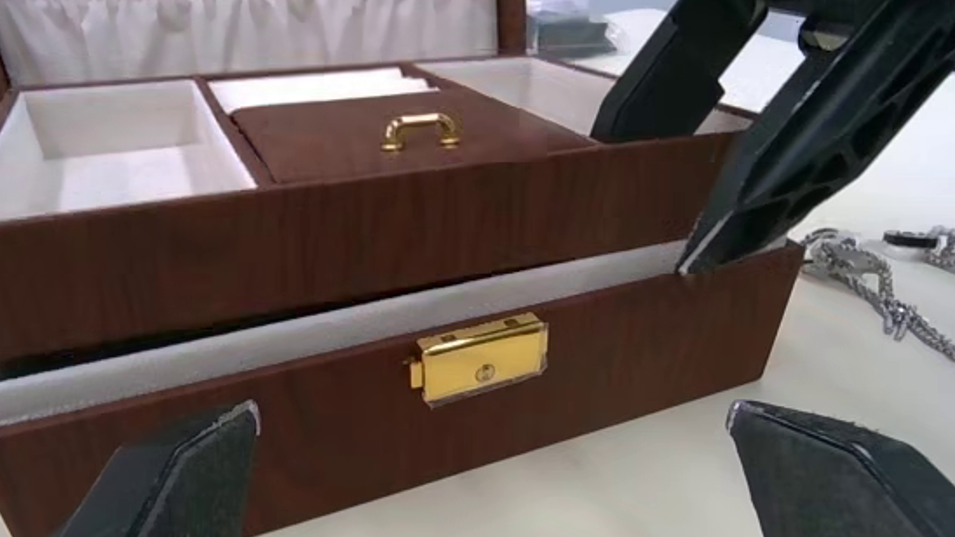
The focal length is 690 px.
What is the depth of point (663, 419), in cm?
21.4
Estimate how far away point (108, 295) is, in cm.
13.5
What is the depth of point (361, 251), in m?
0.152
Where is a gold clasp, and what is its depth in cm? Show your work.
Location: (467, 361)
Edges: (410, 376), (545, 342)
Size in the image = sqrt((545 - 410)**2 + (376 - 342)**2) = 139 px
Real size ~ 3.5 cm
Distance from the camera = focal length * real size / size in the image = 690 * 3.5 / 139 = 17.4 cm
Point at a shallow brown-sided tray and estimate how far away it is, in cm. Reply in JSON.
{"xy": [352, 436], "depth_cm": 17.1}
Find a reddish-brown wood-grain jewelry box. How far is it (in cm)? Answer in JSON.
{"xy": [178, 231], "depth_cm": 13.3}
